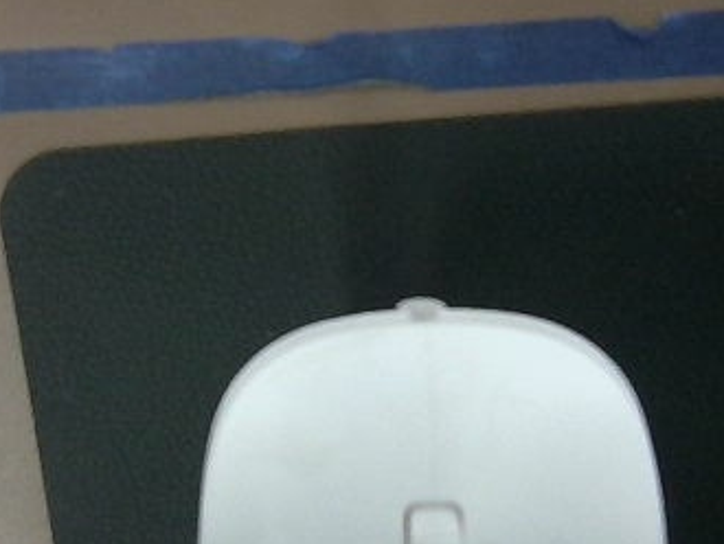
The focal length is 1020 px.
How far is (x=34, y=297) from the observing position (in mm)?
173

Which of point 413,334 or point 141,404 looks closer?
point 413,334

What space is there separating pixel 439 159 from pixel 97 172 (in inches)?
2.21

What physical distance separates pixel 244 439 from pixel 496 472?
30mm

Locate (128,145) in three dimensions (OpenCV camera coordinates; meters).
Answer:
(-0.038, -0.021, 0.168)

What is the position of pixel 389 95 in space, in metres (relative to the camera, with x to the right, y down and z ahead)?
(0.004, -0.028, 0.166)

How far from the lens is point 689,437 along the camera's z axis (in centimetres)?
17.4

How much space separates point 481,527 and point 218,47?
8.8cm

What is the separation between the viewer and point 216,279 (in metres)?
0.172

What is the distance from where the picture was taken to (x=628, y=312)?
171mm

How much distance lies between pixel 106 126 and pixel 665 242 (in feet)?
0.306

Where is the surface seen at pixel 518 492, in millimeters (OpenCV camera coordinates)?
(19, 26, 121)

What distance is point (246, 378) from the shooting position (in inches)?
4.78

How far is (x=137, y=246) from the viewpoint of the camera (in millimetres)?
171

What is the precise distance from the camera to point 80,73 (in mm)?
167

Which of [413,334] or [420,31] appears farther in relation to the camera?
[420,31]

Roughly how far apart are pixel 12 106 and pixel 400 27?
64 millimetres

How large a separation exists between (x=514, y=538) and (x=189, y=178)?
0.082 meters

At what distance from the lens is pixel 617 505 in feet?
0.403

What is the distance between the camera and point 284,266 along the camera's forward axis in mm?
171
